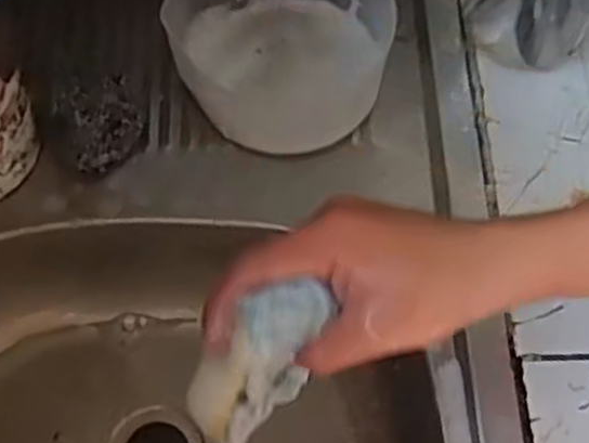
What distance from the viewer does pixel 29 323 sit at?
2.058 ft

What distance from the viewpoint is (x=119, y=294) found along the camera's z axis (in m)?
0.613

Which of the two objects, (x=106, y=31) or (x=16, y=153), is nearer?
(x=16, y=153)

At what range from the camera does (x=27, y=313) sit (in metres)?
0.611

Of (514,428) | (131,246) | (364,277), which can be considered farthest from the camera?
(131,246)

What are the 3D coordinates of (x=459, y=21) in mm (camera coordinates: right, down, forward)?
(122, -148, 619)

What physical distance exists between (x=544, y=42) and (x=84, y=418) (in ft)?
1.408

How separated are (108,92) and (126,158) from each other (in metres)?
0.046

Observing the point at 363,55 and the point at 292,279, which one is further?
the point at 363,55

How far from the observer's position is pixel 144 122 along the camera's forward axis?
0.583m

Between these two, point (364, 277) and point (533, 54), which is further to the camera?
point (533, 54)

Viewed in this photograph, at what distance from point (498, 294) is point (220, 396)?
0.130 meters

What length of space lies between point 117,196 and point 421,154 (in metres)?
0.214

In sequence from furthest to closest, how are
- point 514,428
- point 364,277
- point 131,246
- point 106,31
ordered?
point 106,31 → point 131,246 → point 514,428 → point 364,277

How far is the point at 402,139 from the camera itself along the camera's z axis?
23.57 inches

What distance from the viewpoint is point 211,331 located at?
0.363 meters

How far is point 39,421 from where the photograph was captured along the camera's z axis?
0.613 m

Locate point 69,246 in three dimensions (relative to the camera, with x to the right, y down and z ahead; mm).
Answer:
(-152, 17, 573)

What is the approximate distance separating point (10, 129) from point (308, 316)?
0.878 ft

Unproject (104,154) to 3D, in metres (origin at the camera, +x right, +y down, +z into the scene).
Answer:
(-0.128, -0.045, 0.568)

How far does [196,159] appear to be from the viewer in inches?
22.65

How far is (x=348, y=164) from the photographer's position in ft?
1.943

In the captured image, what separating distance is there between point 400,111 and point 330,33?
7.9 centimetres
